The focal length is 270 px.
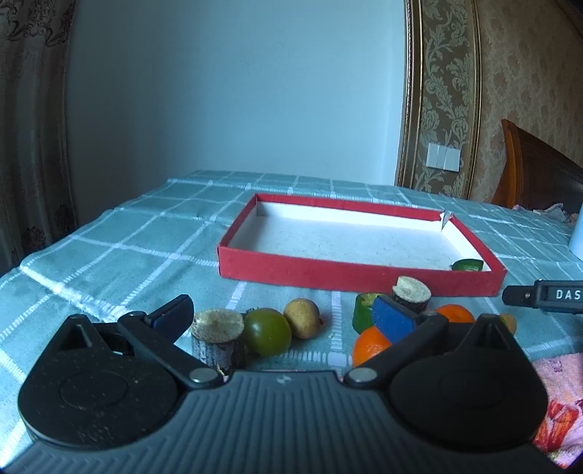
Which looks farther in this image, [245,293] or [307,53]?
[307,53]

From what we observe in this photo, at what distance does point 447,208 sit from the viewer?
56.3cm

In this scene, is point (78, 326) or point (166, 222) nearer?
point (78, 326)

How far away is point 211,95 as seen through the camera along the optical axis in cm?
79.8

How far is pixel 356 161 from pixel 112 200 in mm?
918

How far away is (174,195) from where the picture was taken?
1.698 ft

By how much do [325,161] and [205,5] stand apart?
725 millimetres

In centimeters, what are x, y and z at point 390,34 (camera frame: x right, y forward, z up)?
(39.8, 75.8, 73.0)

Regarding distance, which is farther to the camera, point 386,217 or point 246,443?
point 386,217

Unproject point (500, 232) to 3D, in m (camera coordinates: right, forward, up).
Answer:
(0.462, 0.440, -0.003)

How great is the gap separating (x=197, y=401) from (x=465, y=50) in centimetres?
128.1

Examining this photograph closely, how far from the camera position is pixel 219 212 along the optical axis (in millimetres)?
428

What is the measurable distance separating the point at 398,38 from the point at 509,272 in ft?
2.905

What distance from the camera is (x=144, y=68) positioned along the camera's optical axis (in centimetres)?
72.0

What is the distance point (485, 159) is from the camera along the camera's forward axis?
3.203 ft

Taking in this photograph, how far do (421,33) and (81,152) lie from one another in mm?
1329

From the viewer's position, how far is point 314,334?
0.186 m

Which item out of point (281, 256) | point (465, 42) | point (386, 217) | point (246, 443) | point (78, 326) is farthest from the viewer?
point (465, 42)

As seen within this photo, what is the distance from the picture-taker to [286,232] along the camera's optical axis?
1.208ft

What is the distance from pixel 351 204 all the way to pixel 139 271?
0.311 metres

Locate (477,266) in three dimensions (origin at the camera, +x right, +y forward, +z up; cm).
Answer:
(22.0, 24.9, -4.0)

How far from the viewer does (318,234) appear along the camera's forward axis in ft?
1.190

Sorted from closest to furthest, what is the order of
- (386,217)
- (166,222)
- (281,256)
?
(281,256)
(166,222)
(386,217)
